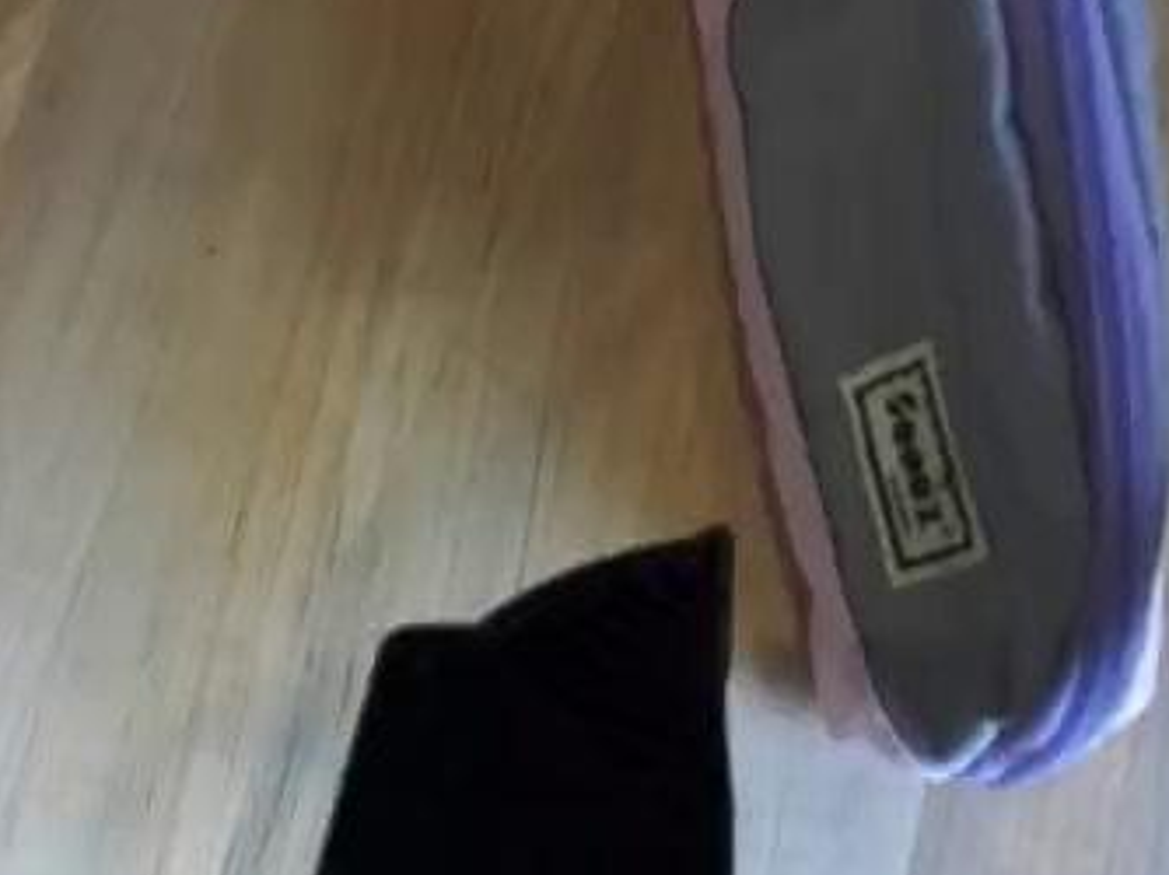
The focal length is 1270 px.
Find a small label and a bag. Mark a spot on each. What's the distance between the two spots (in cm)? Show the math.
Small label: at (911, 467), depth ≈ 21.2 cm
Bag: at (880, 204), depth ≈ 21.2 cm
Gap in the image plane ≈ 4.4 cm
Depth gap = 21.2 - 21.2 = 0.0 cm
Distance = √(gap in the image plane² + depth gap²) = √(4.4² + 0.0²) = 4.4 cm
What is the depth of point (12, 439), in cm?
27.3
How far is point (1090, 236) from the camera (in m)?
0.179
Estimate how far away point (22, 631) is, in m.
0.266
